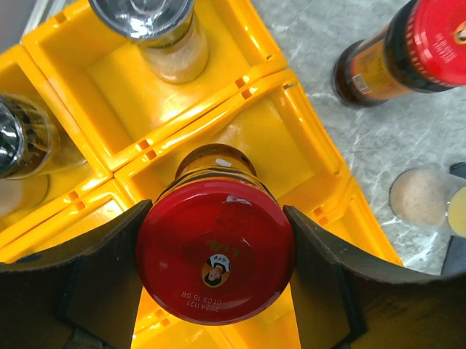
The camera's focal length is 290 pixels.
Identify the one closer to the camera: the yellow tray at column 125, row 109 or the red lid at column 215, row 249. Answer in a sentence.
The nearer one is the red lid.
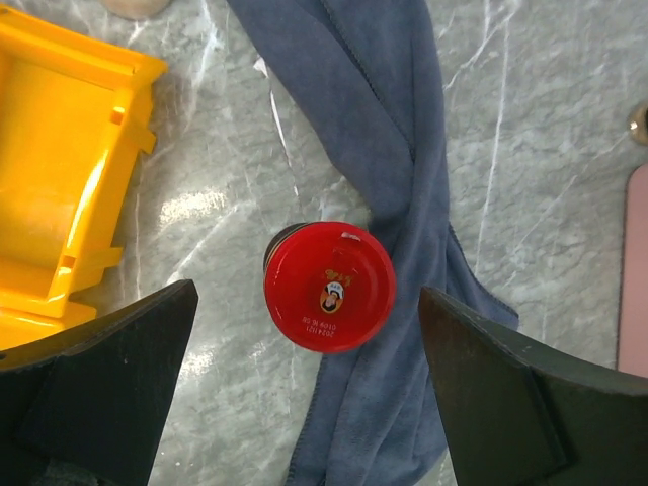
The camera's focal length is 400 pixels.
Identify the one closer to the camera: the yellow tray at column 75, row 91 or the red lid at column 329, row 273. Answer in a sentence.
The nearer one is the red lid.
